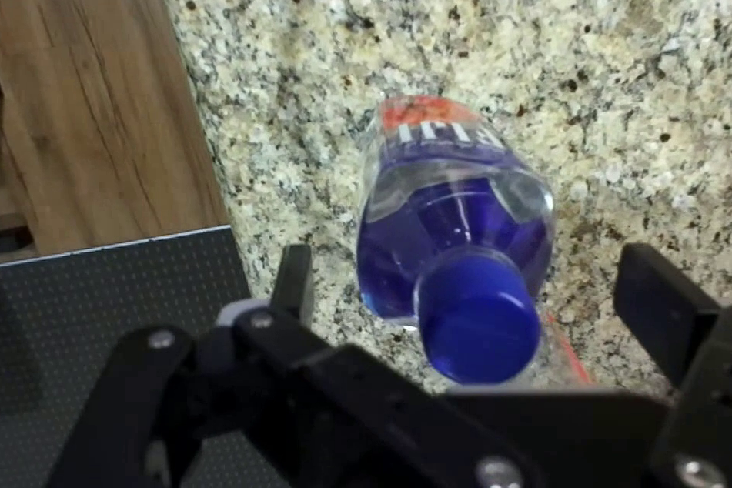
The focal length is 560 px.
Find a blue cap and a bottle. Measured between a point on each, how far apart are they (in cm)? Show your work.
Blue cap: at (477, 313), depth ≈ 13.8 cm
Bottle: at (456, 223), depth ≈ 16.7 cm
Offset across the image ≈ 2.1 cm
Depth offset = 16.7 - 13.8 = 2.9 cm
Straight-line distance = √(offset across the image² + depth offset²) = √(2.1² + 2.9²) = 3.6 cm
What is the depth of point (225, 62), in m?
0.292
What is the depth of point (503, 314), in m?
0.138
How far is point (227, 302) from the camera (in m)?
1.317
